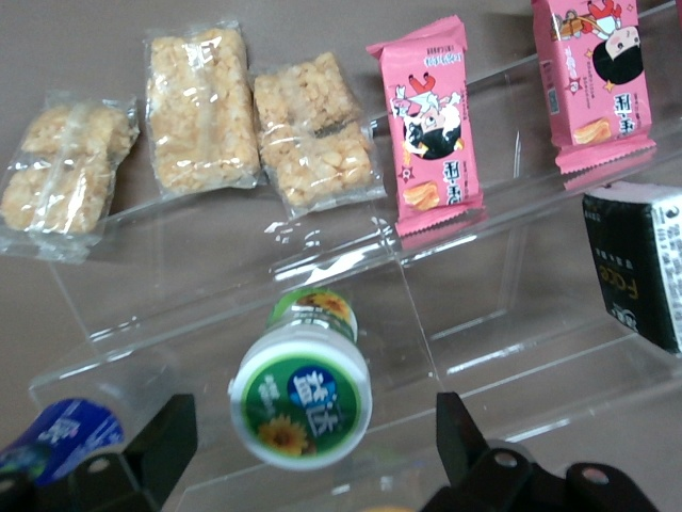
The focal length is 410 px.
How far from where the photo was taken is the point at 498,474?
9.0cm

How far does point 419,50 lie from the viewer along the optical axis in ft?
0.77

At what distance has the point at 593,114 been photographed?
240 mm

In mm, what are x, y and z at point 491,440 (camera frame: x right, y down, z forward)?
(124, 156, 347)

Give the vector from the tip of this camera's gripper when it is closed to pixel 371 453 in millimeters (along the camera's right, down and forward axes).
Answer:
(31, 114, 192)

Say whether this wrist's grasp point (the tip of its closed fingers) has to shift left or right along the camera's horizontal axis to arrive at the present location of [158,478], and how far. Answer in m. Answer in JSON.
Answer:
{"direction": "left", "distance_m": 0.041}

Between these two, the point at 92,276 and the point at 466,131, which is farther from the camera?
the point at 92,276

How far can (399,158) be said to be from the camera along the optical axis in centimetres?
24.4

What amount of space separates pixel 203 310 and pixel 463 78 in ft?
0.81

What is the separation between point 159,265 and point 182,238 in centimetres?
2.8

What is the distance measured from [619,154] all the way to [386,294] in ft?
0.60

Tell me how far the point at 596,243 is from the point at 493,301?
0.12 m

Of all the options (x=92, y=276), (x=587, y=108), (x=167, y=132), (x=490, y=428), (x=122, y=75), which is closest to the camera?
(x=587, y=108)

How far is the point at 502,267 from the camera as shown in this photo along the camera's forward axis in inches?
12.66

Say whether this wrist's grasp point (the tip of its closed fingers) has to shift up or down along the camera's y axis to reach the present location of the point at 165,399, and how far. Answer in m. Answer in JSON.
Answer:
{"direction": "down", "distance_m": 0.064}

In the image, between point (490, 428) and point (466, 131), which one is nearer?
point (466, 131)

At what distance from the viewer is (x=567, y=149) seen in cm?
25.2

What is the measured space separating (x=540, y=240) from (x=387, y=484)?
241 mm

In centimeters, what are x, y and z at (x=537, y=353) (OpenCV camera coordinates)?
(15.7, 7.9, 33.5)

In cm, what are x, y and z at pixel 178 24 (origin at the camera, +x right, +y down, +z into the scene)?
(-11.9, -16.5, 28.8)

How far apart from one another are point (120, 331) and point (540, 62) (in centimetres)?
36.0

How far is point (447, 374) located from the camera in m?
0.34

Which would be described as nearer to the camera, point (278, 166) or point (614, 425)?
point (278, 166)

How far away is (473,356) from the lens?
1.095 ft

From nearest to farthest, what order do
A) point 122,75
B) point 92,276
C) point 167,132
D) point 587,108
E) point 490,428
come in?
1. point 587,108
2. point 167,132
3. point 122,75
4. point 92,276
5. point 490,428

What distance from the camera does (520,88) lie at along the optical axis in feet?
0.98

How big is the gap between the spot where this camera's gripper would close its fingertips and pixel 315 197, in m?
0.14
